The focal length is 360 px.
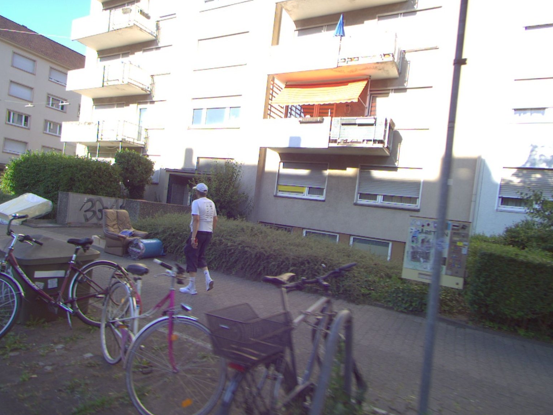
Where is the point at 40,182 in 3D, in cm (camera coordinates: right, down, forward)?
(-1074, -109, 1550)

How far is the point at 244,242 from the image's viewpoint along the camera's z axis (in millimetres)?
7702

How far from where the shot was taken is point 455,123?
7.59 feet

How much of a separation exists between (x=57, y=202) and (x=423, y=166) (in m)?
14.7

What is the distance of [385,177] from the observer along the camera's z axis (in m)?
13.6

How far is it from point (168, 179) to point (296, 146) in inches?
255

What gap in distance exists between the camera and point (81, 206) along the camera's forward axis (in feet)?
41.1

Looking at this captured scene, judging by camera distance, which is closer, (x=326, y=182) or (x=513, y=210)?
(x=513, y=210)

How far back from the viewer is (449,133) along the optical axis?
2.32 m

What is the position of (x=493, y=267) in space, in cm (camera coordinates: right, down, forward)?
(313, 84, 536)

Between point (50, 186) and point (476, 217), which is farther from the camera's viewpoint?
point (50, 186)

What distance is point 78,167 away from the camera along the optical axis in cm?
1386

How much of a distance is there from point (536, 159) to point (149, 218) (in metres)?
11.7

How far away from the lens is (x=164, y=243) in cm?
830

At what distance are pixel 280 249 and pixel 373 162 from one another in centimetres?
750

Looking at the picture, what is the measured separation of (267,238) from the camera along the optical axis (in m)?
8.57

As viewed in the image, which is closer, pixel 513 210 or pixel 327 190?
pixel 513 210

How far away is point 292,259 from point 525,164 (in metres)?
8.97

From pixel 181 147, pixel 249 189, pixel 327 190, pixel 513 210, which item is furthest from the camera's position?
pixel 181 147

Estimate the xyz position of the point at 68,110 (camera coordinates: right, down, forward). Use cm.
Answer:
(-2391, -1072, 3967)

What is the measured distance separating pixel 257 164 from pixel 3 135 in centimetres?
3261

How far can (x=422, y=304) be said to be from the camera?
5.91 metres

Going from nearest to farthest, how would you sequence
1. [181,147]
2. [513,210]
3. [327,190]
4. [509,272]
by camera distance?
[509,272] → [513,210] → [327,190] → [181,147]
